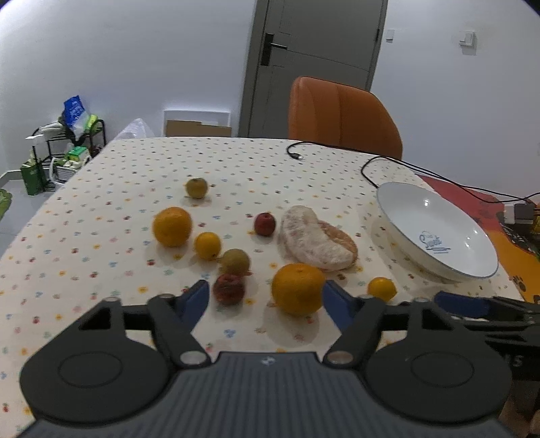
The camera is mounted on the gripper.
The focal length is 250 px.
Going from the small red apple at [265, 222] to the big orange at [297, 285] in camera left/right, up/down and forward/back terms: 0.9 in to the right, 1.8 in down and 3.2 in back.
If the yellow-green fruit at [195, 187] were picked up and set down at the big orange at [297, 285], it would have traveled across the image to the right.
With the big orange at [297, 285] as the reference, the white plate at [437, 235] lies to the right in the picture.
